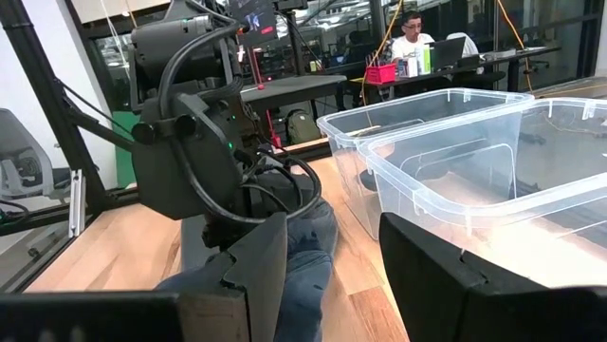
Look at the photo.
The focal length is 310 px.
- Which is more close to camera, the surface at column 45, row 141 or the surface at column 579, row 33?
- The surface at column 45, row 141.
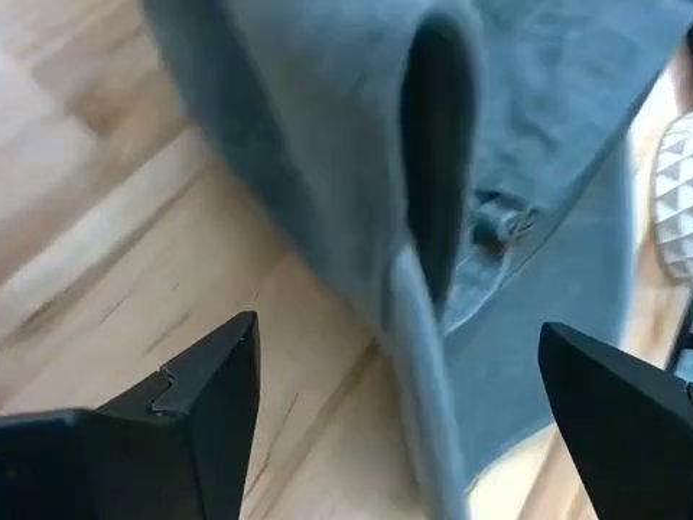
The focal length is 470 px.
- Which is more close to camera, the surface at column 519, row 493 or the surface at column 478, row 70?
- The surface at column 478, row 70.
